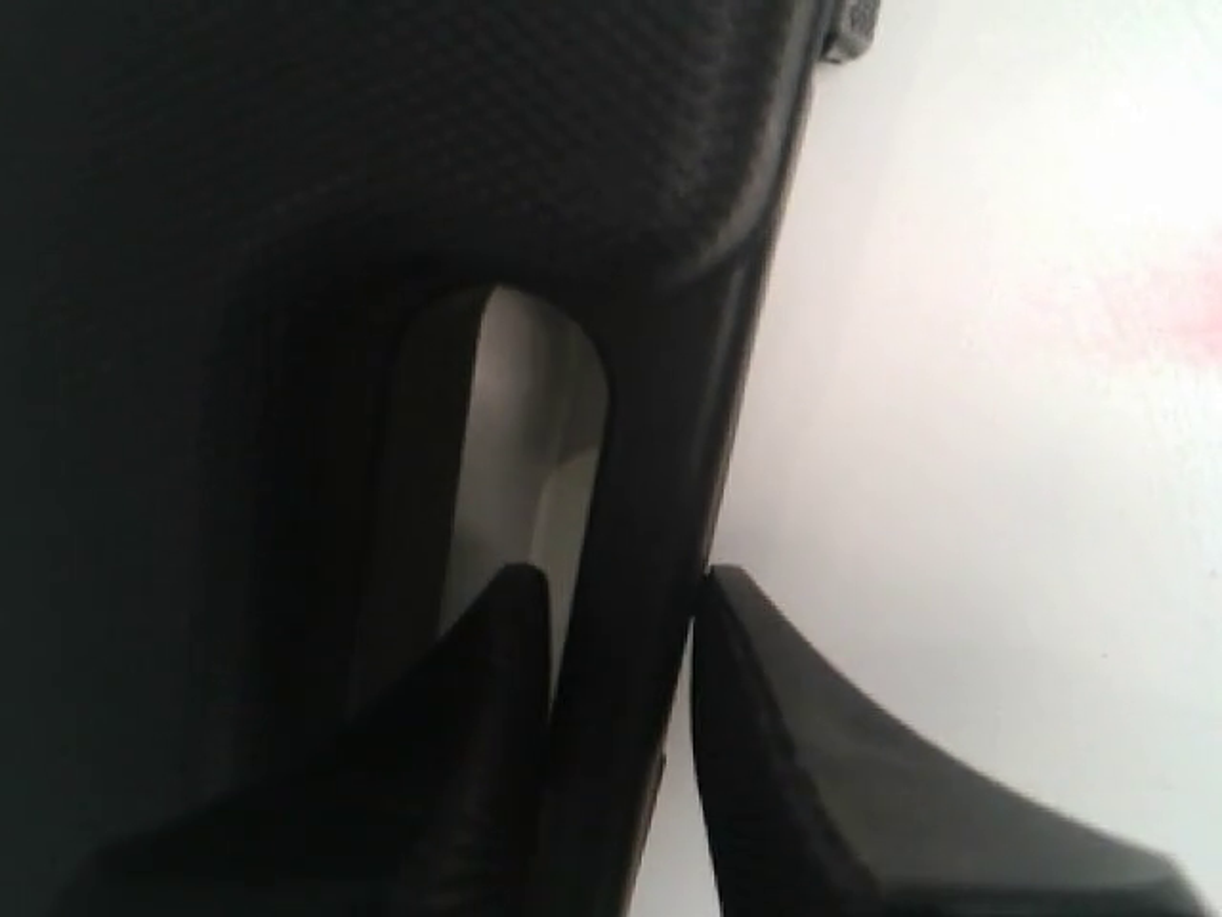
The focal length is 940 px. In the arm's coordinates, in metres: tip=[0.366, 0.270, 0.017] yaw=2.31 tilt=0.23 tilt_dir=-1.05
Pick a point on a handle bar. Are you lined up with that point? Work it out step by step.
Handle bar: pixel (659, 461)
Where the gripper would land: (621, 685)
Offset right in the picture ≈ 0.004 m
Offset up in the picture ≈ 0.033 m
Picture right, in the arm's axes = (cos(yaw), sin(yaw)) = (cos(2.31), sin(2.31)) = (-0.674, 0.739)
Picture up, in the arm's axes = (-sin(yaw), cos(yaw)) = (-0.739, -0.674)
Move = offset right × picture right + offset up × picture up = 0.004 × (-0.674, 0.739) + 0.033 × (-0.739, -0.674) = (-0.027, -0.019) m
Goal = tip + move = (0.366, 0.270) + (-0.027, -0.019) = (0.339, 0.251) m
Distance to move = √((-0.027)² + (-0.019)²) = 0.033 m
Lined up (within 0.02 m)? 0.033 ≥ 0.02, so no
